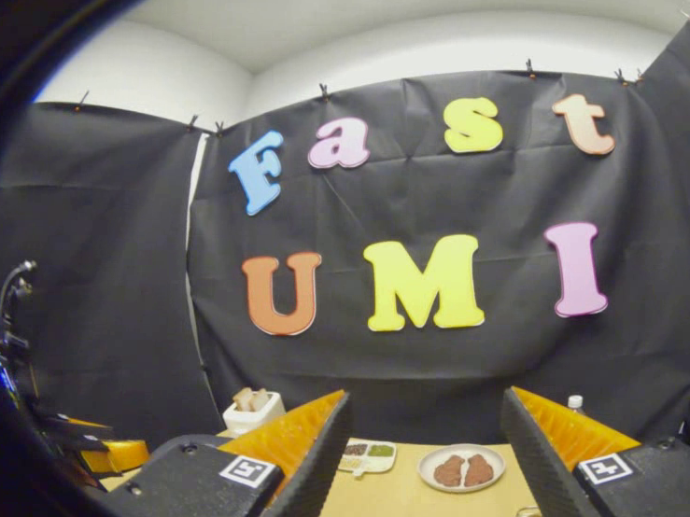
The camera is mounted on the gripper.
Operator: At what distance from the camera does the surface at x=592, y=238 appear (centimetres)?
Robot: 65.1 centimetres
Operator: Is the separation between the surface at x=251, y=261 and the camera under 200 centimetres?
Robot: yes
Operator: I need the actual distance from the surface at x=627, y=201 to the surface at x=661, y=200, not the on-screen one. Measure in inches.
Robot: 5.9 inches
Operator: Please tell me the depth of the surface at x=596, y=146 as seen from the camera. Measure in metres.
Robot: 0.671 metres
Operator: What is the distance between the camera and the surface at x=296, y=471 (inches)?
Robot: 2.9 inches
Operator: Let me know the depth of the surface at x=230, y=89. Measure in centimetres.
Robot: 178.0 centimetres
